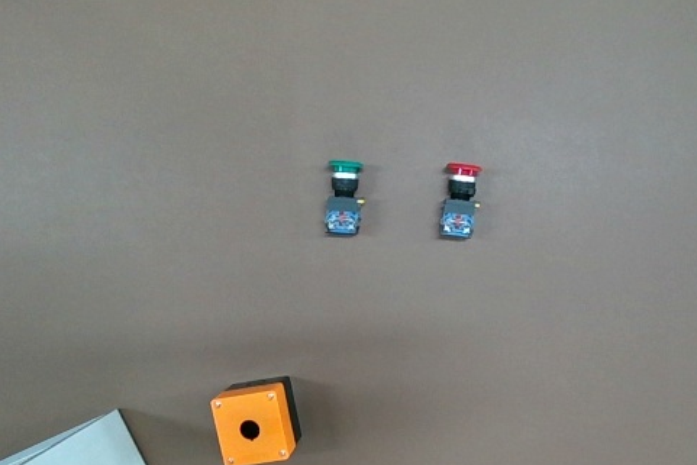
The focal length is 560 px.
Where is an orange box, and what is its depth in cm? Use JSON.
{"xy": [257, 420], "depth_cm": 59.6}
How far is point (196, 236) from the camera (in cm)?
63.5
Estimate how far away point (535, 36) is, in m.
0.60
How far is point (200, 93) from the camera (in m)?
0.61
